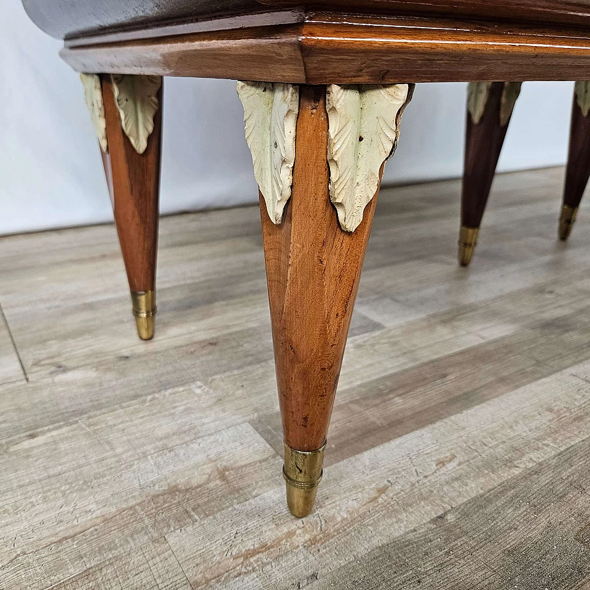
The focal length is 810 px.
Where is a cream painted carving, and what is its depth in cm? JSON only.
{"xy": [362, 142], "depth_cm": 49.5}
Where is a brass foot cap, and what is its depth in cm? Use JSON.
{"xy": [302, 478], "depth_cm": 60.0}
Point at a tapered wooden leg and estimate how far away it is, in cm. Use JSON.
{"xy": [316, 239], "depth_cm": 51.1}
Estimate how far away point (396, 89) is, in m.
0.490
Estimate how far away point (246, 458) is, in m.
0.683
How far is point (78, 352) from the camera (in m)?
0.878
